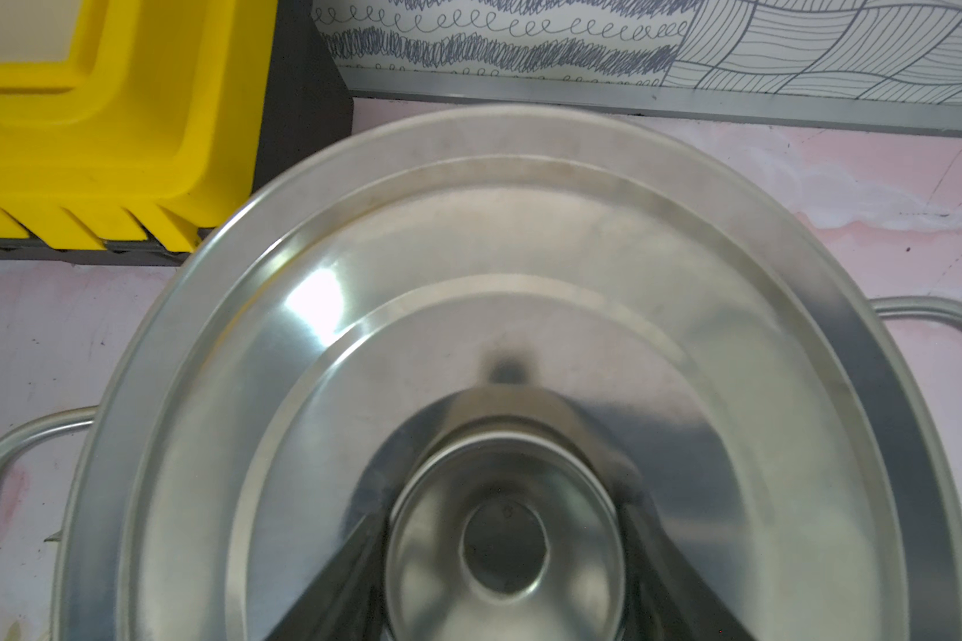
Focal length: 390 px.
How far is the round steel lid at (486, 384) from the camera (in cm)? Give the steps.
Real span ≈ 24.0 cm
Edge pixels: (111, 384), (914, 386)
Span in pixels = √((914 - 111)² + (386 - 384)²) = 803 px
Depth = focal length × real span / span in pixels = 390 × 24.0 / 803 = 11.7 cm
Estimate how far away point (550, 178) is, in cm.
12.8
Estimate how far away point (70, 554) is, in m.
0.114
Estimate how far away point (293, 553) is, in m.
0.111
